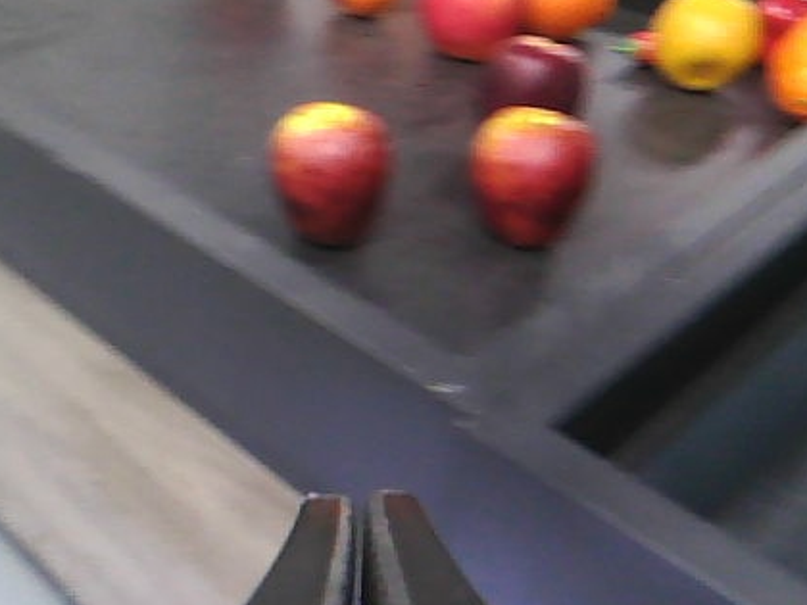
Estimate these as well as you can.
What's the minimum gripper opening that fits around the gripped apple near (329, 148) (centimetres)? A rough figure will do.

7

